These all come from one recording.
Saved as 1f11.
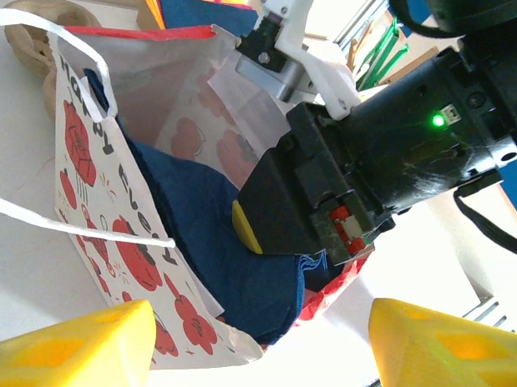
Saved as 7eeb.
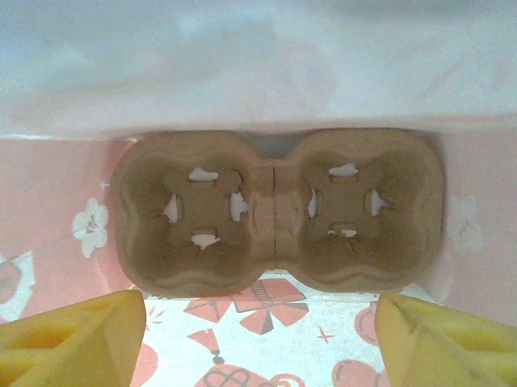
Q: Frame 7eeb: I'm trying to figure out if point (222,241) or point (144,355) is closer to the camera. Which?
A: Point (144,355).
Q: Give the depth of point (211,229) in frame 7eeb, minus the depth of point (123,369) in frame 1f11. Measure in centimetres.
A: 17.0 cm.
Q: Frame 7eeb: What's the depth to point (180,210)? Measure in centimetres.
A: Roughly 24.6 cm.
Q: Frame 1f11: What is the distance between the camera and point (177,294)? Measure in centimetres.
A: Roughly 18.8 cm.
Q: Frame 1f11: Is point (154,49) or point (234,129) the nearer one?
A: Point (154,49).
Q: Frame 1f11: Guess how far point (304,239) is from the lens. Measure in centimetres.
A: Roughly 16.1 cm.
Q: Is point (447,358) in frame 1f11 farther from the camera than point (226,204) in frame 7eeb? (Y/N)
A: N.
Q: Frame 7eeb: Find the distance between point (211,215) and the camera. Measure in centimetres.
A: Roughly 24.5 cm.
